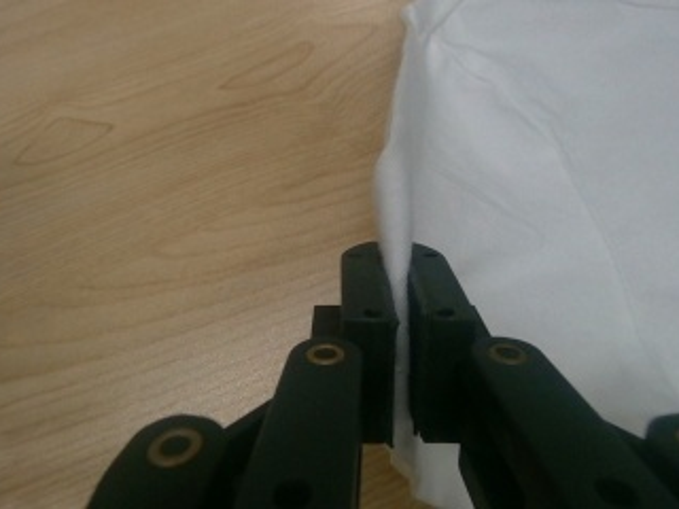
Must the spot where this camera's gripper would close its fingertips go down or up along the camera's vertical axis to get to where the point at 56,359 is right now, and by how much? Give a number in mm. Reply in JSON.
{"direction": "down", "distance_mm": 20}

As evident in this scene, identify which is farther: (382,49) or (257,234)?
(382,49)

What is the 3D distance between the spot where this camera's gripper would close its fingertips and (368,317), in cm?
3.5

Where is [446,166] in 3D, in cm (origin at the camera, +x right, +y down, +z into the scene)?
(3.1, -2.6, 13.4)

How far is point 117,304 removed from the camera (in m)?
0.127

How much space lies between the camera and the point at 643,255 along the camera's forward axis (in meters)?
0.117

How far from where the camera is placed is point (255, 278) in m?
0.130

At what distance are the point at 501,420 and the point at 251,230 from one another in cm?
9.4

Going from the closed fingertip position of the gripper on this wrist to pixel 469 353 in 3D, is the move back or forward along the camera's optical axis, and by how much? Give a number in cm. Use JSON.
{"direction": "back", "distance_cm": 4.0}

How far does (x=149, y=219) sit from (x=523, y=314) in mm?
107

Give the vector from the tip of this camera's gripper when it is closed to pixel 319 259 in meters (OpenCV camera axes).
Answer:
(-0.016, -0.006, 0.019)

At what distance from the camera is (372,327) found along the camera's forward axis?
77 mm

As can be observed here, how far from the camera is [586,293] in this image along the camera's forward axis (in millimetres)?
111

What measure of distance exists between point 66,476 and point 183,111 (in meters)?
0.111

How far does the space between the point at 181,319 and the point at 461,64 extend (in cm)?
12.1

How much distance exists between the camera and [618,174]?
0.132 m

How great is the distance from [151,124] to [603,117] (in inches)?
5.73

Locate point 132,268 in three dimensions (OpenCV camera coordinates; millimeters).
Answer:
(-59, 4, 131)

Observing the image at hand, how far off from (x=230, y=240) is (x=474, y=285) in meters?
0.070

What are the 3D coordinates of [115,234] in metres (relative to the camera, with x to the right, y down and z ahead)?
(-0.066, -0.006, 0.135)

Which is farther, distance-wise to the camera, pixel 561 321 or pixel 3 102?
pixel 3 102

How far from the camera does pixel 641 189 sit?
0.424 feet

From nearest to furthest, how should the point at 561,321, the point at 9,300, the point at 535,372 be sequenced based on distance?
1. the point at 535,372
2. the point at 561,321
3. the point at 9,300

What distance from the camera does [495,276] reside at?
11.3 cm

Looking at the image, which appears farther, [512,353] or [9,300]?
[9,300]

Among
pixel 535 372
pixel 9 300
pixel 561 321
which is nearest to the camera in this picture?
pixel 535 372

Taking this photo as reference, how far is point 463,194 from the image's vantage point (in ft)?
0.421
